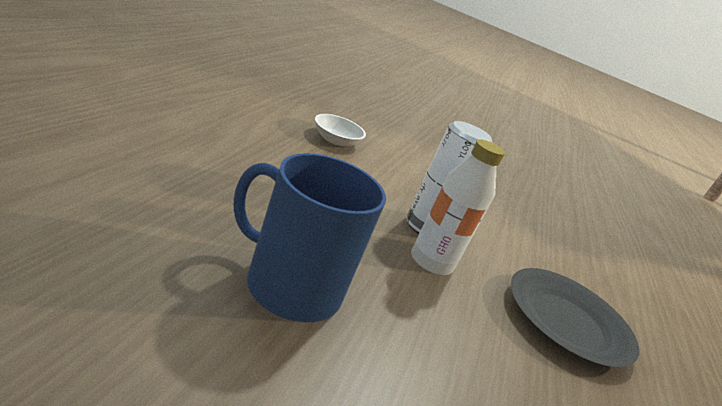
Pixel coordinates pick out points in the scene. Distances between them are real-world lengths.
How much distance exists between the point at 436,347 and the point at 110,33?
71.7 centimetres

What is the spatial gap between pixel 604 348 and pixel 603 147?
94.6cm

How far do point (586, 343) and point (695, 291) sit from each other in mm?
338

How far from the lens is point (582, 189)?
964 millimetres

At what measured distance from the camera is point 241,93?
31.03 inches

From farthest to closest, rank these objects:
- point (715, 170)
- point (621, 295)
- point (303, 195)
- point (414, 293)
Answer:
point (715, 170) > point (621, 295) > point (414, 293) > point (303, 195)

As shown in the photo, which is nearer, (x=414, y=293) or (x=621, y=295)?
(x=414, y=293)

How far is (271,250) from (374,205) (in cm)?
9.1

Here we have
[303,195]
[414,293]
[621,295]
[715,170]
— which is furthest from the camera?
[715,170]

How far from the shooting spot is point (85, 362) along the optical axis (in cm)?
31.8

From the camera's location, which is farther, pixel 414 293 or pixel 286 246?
pixel 414 293

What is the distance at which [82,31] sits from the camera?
778 mm

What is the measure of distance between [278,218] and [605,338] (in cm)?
38.2

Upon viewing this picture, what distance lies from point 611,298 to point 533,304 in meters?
0.15

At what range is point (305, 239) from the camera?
1.224 feet

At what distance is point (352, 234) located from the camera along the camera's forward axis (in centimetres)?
37.7

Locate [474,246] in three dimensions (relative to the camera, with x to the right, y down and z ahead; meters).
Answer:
(0.139, 0.054, 0.623)

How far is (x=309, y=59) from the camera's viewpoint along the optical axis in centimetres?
108.3

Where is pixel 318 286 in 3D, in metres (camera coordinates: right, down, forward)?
(-0.033, 0.065, 0.395)

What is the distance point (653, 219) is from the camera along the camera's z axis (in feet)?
3.15

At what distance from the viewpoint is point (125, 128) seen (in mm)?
577

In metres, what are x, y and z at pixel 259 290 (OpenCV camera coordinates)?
(-0.082, 0.071, 0.410)
